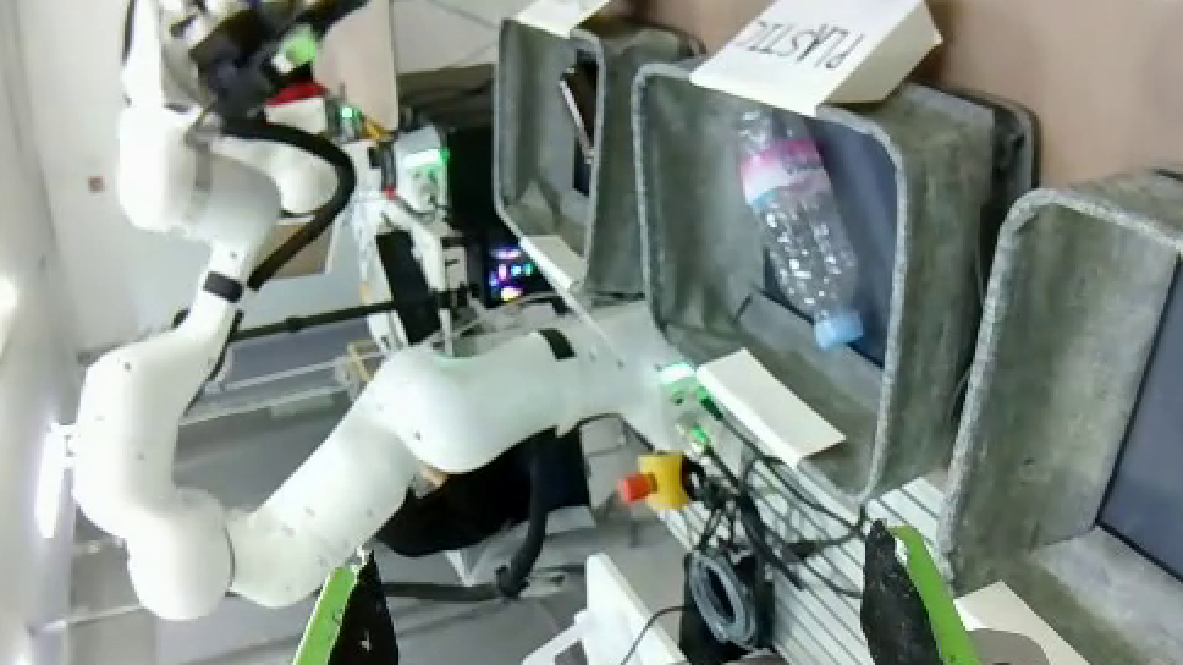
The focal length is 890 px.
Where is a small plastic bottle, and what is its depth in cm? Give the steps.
Position in the image: (788, 189)
Endpoints: (766, 239), (837, 213)
Span in the image = sqrt((837 - 766)**2 + (239 - 213)**2) = 76 px
True span ~ 5.3 cm
Distance = focal length * true span / span in the image = 890 * 5.3 / 76 = 62.1 cm
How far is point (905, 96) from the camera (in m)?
0.456
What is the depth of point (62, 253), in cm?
516.0
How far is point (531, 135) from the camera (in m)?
0.954
